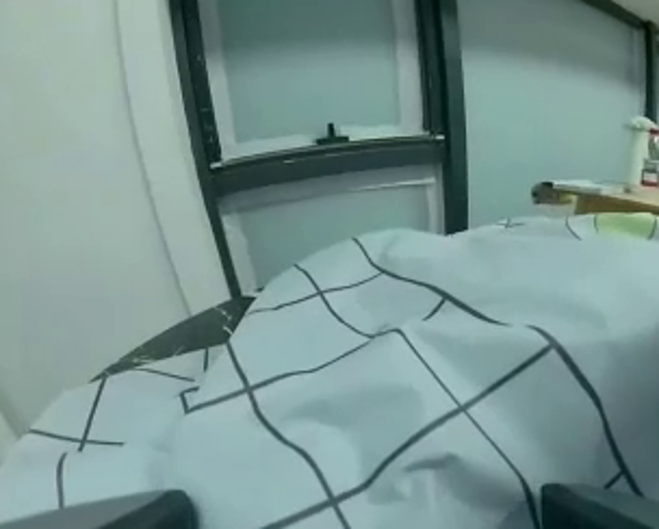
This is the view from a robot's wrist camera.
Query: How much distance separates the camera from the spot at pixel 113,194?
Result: 70.5 cm
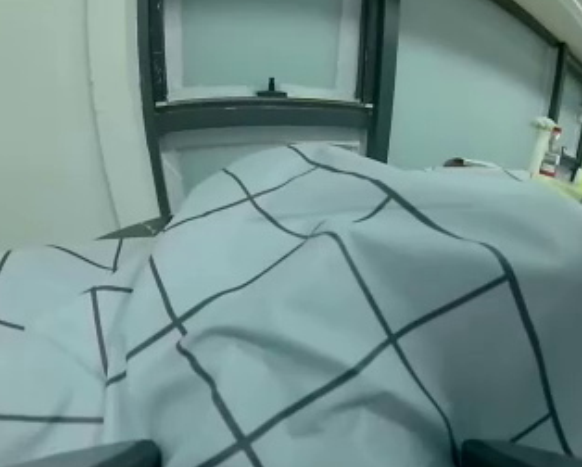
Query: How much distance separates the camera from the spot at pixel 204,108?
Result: 95.6 cm
